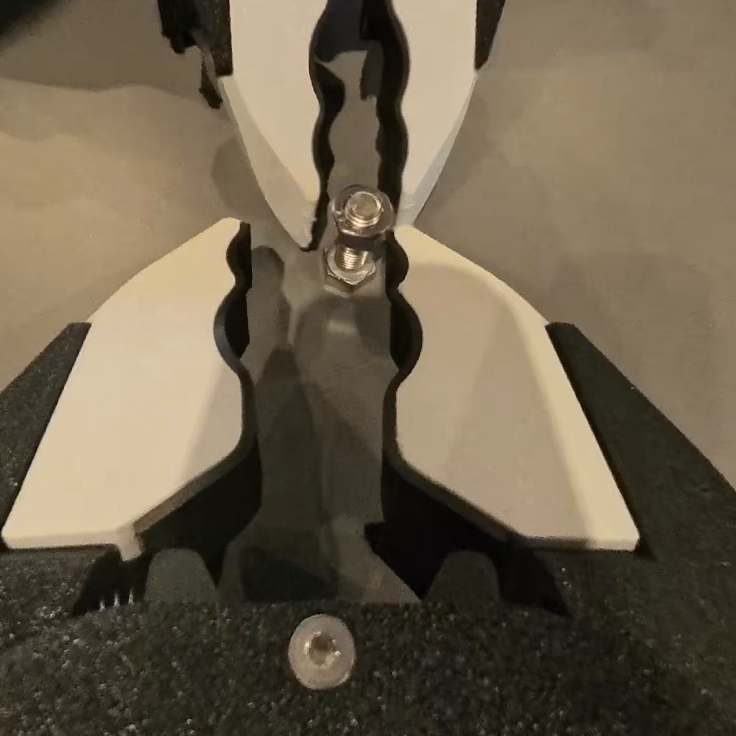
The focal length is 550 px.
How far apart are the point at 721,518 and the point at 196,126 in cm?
18.5

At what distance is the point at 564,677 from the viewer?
0.054m

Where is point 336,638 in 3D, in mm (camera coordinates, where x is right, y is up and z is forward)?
(-3, -24, 56)

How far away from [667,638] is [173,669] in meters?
0.046

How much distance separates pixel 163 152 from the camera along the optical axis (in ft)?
0.585

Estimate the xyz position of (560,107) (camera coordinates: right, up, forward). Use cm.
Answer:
(7.7, 10.7, 21.4)

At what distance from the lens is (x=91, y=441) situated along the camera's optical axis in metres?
0.072

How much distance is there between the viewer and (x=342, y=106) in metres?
0.197

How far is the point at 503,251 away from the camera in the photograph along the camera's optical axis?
188 millimetres

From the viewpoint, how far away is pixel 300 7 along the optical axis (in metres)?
0.127

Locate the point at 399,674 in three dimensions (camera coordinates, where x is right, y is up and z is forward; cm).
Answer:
(0.2, -2.5, 5.3)

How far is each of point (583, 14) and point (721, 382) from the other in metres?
0.171

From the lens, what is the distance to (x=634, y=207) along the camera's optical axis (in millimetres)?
203

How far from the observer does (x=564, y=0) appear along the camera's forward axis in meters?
0.236

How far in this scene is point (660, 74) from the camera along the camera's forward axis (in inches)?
9.02
